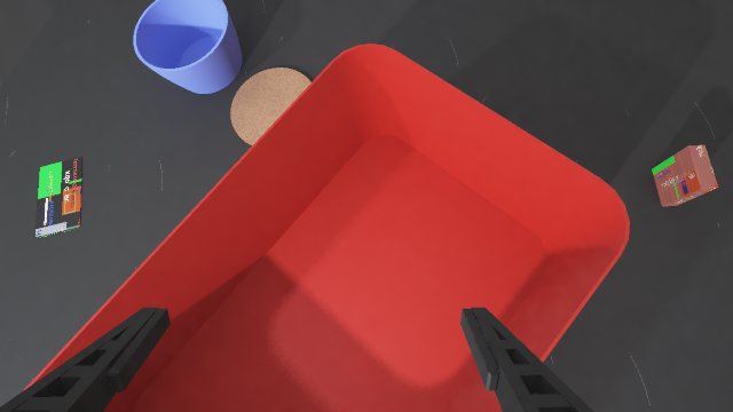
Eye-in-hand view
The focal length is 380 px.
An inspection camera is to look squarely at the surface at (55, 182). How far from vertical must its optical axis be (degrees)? 0
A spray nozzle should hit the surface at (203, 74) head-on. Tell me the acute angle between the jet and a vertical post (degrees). 80
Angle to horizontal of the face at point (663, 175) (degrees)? 90
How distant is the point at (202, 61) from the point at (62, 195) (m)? 0.226
